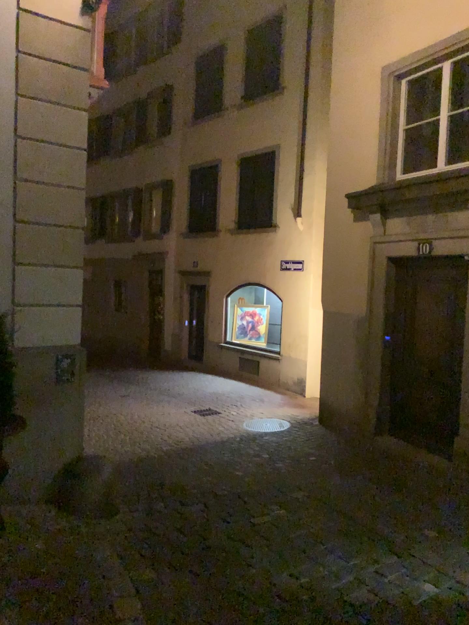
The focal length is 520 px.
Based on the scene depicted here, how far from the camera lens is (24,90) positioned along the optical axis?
3.88m

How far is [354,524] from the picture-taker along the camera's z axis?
13.3 feet

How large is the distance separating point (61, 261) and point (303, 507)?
285cm

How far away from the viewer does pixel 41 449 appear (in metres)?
4.01

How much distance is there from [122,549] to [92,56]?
374 cm

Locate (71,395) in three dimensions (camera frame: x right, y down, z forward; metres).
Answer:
(-1.34, 0.74, 4.27)

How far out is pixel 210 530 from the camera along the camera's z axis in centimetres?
394

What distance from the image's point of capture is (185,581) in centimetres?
318

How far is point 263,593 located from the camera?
3.07m

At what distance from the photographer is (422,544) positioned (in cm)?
375

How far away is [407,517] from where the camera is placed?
4172mm

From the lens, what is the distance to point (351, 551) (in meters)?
3.62

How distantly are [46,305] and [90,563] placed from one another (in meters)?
1.90

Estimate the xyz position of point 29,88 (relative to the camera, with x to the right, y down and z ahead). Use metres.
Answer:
(-1.53, -1.64, 3.90)

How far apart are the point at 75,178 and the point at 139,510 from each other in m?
2.75

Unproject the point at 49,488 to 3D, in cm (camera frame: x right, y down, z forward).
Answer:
(-146, 144, 411)
